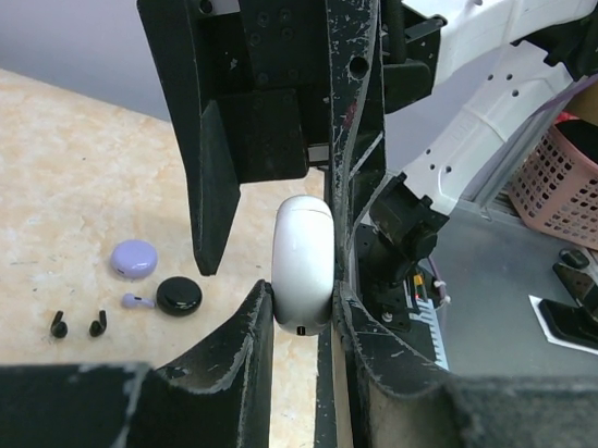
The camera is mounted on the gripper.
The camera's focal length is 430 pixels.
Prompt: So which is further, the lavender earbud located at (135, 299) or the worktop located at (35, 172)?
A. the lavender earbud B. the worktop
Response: B. the worktop

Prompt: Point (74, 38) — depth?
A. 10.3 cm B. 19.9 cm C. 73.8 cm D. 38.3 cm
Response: C. 73.8 cm

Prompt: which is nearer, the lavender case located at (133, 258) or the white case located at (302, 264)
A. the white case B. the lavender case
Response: A. the white case

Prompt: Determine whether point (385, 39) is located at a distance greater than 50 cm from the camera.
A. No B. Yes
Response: A. No

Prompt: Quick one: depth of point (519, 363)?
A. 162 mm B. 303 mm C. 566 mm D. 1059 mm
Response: C. 566 mm

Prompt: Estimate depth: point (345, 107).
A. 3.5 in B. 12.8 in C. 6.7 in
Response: C. 6.7 in

